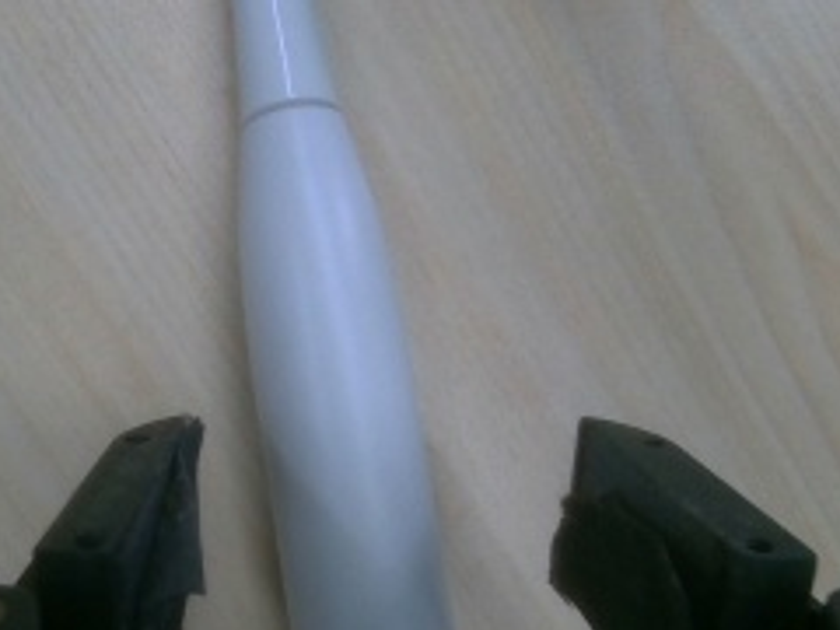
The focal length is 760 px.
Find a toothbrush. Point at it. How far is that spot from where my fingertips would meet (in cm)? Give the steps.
Where the fingertips would meet: at (373, 464), depth ≈ 11.2 cm
Toothbrush: at (327, 351), depth ≈ 11.6 cm
Ahead = object depth − fingertip depth = 11.6 − 11.2 = 0.4 cm
Right of the fingertips ≈ -0.7 cm
Down from the fingertips ≈ -1.7 cm
Straight-line distance = √(ahead² + right² + down²) = √(0.4² + (-0.7)² + (-1.7)²) = 1.9 cm
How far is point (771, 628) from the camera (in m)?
0.07
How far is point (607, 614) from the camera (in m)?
0.09
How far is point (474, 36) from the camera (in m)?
0.14
